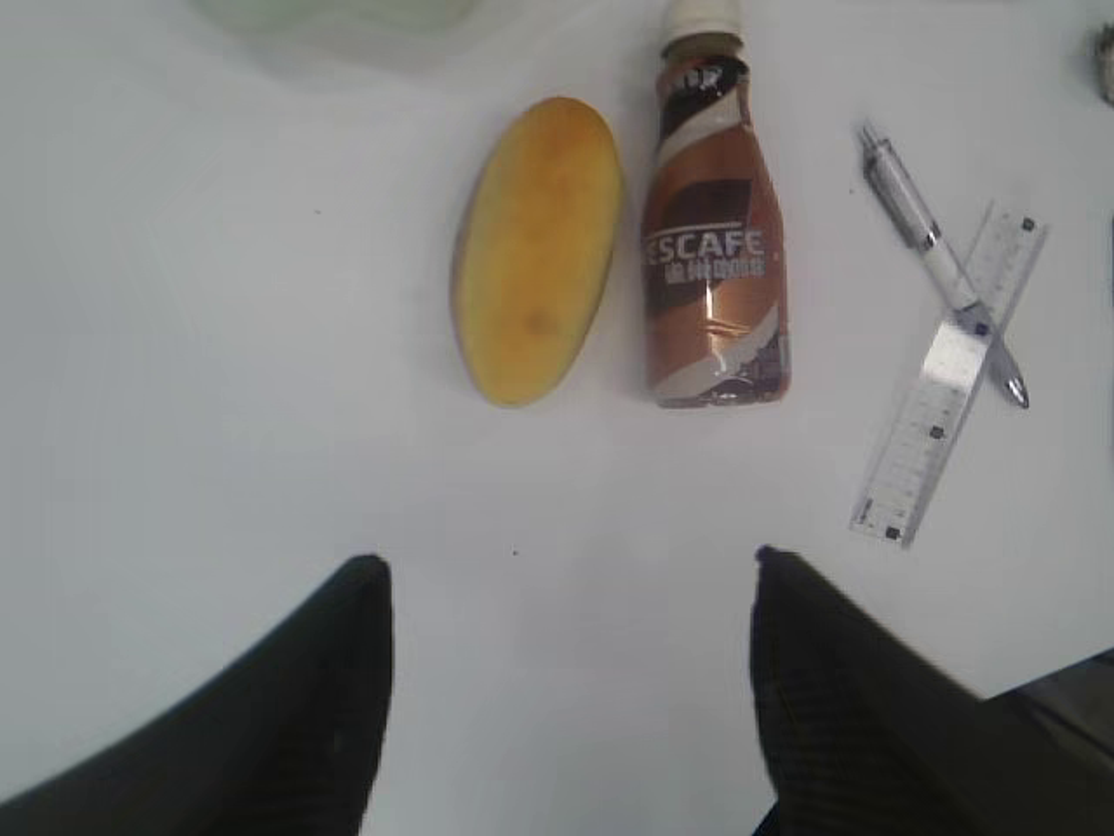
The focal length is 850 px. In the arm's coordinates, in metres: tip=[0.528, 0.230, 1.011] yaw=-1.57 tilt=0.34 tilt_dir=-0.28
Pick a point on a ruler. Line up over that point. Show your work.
Ruler: pixel (918, 444)
Going straight down, the gripper lands at: (508, 437)
Gap right in the picture: about 0.185 m
Gap up in the picture: about -0.004 m
Picture right, in the arm's axes = (cos(yaw), sin(yaw)) = (cos(-1.57), sin(-1.57)) = (0.001, -1.000)
Picture up, in the arm's axes = (-sin(yaw), cos(yaw)) = (1.000, 0.001)
Move = gap right * picture right + gap up * picture up = 0.185 * (0.001, -1.000) + (-0.004) * (1.000, 0.001) = (-0.004, -0.185) m
Goal = tip + move = (0.528, 0.230) + (-0.004, -0.185) = (0.524, 0.045) m
Distance to move = sqrt((-0.004)^2 + (-0.185)^2) = 0.185 m
Lined up before moving (within 0.02 m)? 0.185 >= 0.02, so no
